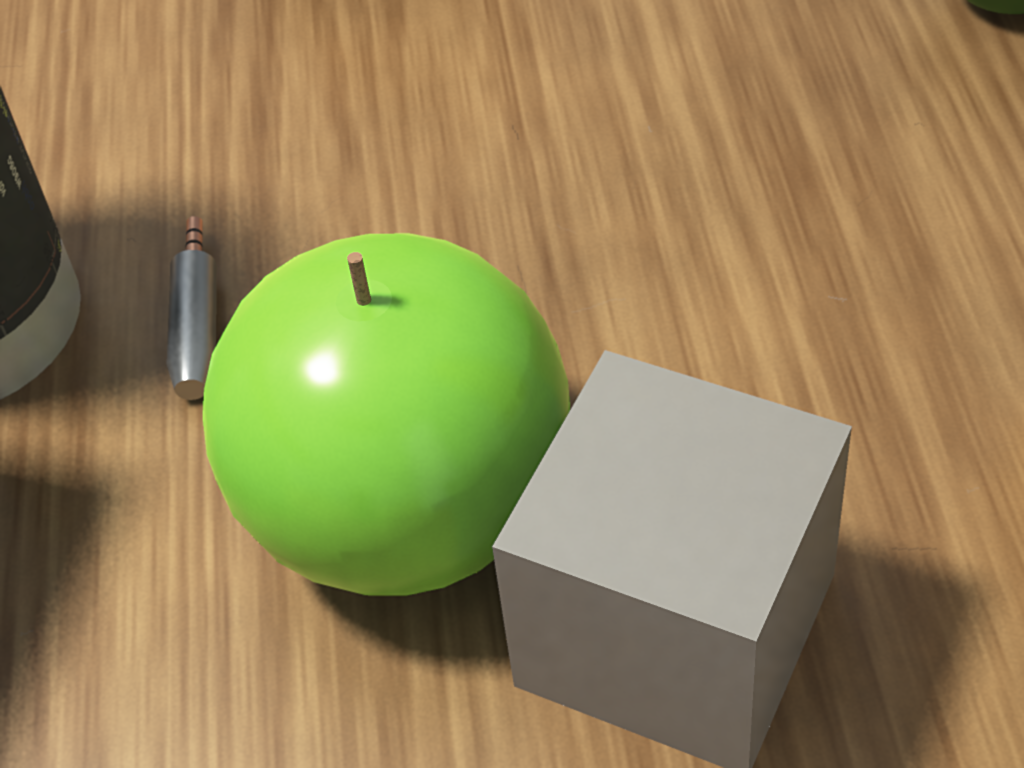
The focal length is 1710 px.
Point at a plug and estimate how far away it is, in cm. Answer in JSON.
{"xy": [191, 314], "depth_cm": 35.2}
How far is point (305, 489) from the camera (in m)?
0.278
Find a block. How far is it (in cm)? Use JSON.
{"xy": [672, 557], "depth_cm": 26.5}
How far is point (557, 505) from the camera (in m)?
0.273
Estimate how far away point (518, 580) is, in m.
0.273
